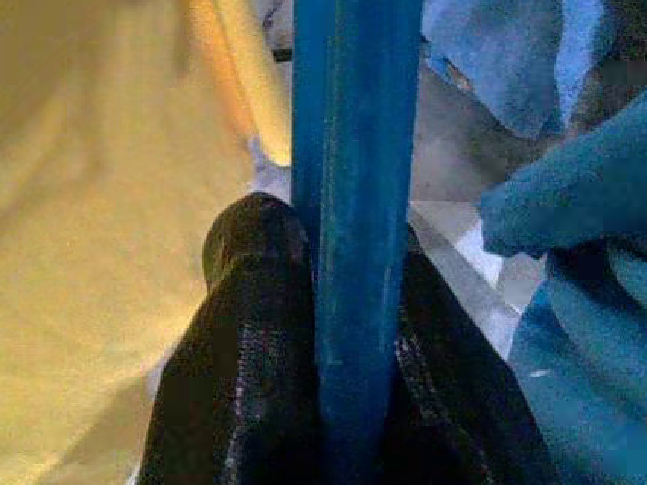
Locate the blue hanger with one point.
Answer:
[363,72]

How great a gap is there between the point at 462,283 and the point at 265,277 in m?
0.691

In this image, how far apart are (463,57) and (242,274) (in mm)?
696

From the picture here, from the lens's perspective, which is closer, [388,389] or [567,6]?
[388,389]

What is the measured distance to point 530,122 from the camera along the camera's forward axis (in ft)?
2.463

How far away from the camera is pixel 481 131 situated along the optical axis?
75.4 centimetres

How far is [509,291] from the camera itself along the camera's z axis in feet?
2.432

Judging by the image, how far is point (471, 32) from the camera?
2.307ft

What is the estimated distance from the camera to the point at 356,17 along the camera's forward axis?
0.059 metres

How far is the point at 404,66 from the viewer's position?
61 mm

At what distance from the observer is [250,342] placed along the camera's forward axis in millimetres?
63

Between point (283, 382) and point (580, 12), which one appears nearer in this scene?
point (283, 382)

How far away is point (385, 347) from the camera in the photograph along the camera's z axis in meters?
0.062

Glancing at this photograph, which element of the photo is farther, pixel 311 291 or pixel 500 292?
pixel 500 292

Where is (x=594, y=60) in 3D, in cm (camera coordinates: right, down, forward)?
(32.3, -22.0, 76.1)

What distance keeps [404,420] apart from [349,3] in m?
0.041

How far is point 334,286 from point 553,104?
76.0 cm

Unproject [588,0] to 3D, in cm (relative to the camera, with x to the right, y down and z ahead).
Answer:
(30.8, -28.4, 73.6)
